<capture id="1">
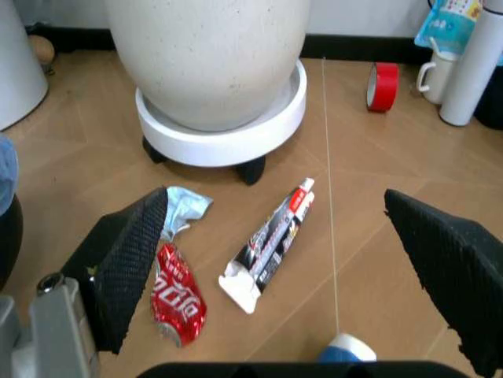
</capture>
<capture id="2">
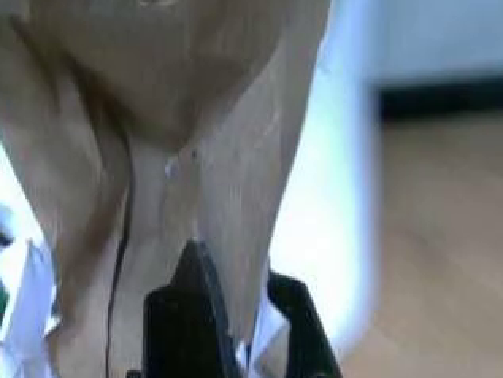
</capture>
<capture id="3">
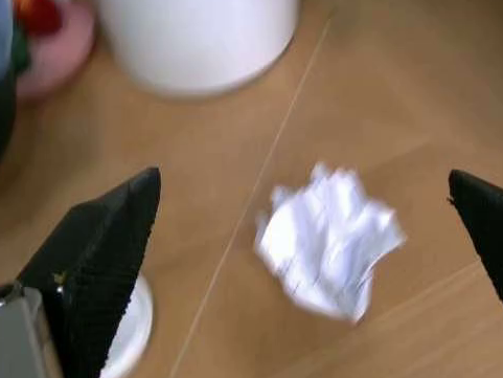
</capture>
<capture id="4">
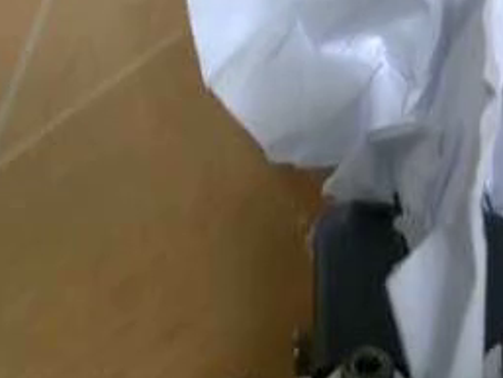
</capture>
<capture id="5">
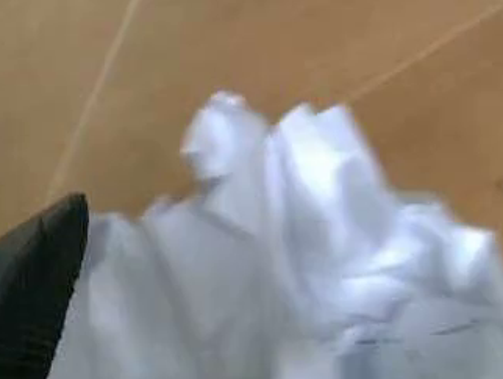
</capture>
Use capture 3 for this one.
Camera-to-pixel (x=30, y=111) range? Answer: 572 mm
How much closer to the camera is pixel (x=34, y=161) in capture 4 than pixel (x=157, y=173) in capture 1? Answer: 400 mm
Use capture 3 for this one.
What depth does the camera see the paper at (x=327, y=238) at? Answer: 349 mm
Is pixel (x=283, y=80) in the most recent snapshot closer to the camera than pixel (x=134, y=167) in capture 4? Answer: Nope
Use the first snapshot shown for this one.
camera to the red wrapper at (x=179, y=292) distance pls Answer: 385 mm
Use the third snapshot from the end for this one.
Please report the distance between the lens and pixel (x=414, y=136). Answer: 476 mm
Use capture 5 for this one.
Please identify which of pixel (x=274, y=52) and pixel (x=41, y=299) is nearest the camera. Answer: Pixel (x=41, y=299)
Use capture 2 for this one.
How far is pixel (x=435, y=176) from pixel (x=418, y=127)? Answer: 132 mm
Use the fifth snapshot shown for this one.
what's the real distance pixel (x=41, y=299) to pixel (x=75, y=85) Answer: 174 mm
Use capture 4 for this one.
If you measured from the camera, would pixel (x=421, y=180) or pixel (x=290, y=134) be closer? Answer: Pixel (x=421, y=180)
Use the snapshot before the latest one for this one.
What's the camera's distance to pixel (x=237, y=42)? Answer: 149 mm
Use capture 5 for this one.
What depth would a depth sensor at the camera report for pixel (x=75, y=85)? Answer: 254 mm
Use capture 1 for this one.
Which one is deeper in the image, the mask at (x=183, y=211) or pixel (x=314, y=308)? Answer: The mask at (x=183, y=211)
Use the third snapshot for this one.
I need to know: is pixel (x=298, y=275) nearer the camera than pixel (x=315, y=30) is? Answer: Yep
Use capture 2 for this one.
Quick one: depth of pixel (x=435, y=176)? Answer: 915 mm
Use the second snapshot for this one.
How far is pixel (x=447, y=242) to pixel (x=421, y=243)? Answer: 35 mm
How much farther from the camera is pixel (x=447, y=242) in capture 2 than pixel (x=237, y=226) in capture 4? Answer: 632 mm
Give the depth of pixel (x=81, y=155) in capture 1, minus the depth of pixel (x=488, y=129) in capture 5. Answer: 408 mm
